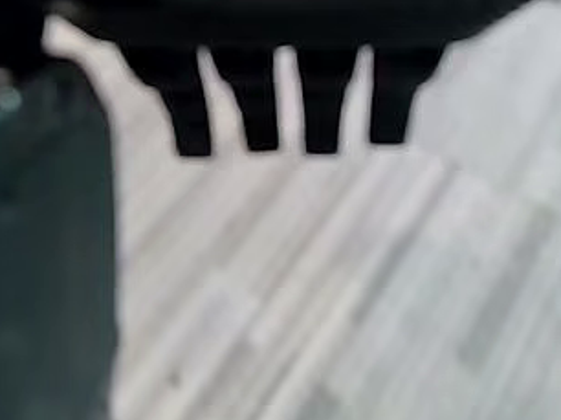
In this image, the depth of the surface at (x=235, y=358) is roughly 64 cm.
From where the picture was taken, the surface at (x=422, y=301) is about 66 cm away.
The photo places the surface at (x=455, y=364) at a depth of 63 cm.
Between the surface at (x=176, y=22) and the surface at (x=310, y=419), the object deeper in the scene is the surface at (x=310, y=419).
In camera coordinates, the surface at (x=231, y=224) has a depth of 71 cm.
